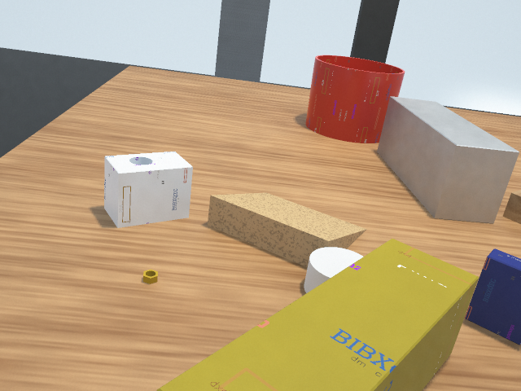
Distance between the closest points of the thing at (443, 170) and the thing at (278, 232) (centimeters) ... 8.9
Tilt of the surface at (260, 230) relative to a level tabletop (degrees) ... 90
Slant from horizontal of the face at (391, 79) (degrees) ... 89
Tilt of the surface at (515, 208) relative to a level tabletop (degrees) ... 90
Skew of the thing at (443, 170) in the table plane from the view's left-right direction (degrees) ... 86
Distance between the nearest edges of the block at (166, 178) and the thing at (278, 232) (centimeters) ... 2.0
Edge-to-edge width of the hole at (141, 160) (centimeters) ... 1.9
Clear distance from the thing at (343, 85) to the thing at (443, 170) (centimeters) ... 3.6
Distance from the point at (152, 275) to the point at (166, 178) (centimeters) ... 9.3
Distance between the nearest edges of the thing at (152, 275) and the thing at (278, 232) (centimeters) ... 8.8
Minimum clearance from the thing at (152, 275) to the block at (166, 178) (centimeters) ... 7.3
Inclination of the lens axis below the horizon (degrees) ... 24
